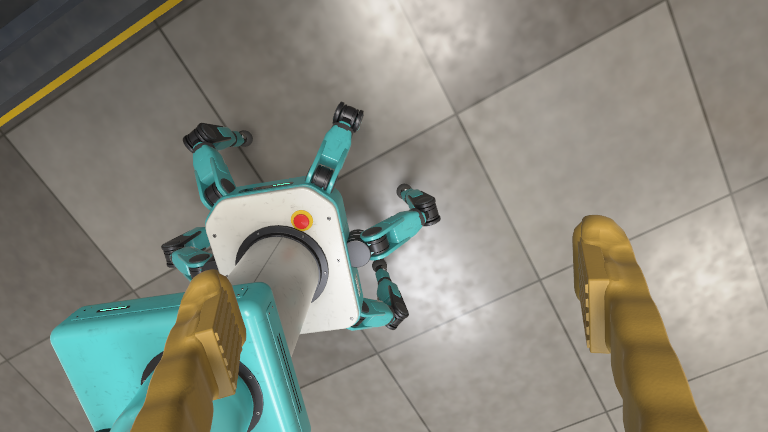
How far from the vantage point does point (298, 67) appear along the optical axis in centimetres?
127.6

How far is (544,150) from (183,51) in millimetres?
1053

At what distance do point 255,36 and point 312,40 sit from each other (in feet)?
0.511

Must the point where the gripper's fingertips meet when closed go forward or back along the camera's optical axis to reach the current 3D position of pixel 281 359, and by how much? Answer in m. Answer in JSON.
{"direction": "forward", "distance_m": 0.455}

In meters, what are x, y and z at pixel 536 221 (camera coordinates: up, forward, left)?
(-0.017, 1.406, -0.465)

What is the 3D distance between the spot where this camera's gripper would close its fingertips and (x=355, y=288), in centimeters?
89.0

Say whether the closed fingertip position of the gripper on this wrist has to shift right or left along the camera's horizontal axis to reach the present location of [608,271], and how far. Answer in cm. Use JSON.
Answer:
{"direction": "right", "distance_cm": 5.8}

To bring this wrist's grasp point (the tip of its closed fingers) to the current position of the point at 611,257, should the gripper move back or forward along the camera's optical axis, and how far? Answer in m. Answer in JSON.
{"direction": "back", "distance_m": 0.034}

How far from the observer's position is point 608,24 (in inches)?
47.65

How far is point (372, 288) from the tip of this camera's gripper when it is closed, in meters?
1.350

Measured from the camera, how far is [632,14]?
120.0 centimetres

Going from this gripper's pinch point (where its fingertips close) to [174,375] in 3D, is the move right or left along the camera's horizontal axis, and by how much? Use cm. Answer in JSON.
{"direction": "left", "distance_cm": 6.2}

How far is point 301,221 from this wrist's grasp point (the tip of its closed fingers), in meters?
0.819

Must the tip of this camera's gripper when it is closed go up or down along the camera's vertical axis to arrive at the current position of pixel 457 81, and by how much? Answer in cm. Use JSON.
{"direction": "up", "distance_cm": 39.6}

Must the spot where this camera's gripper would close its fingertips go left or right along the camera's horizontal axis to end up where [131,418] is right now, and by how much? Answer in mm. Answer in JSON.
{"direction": "left", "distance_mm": 286}

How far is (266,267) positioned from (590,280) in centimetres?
77.1

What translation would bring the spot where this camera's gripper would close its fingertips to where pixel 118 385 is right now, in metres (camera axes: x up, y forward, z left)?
(-0.204, 0.447, 0.364)

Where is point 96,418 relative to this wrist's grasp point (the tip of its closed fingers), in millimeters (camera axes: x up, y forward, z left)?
(-258, 468, 408)

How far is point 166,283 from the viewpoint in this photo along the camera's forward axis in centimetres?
152.9

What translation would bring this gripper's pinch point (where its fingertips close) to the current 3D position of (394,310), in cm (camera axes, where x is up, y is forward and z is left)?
(-22.7, 105.2, -2.2)
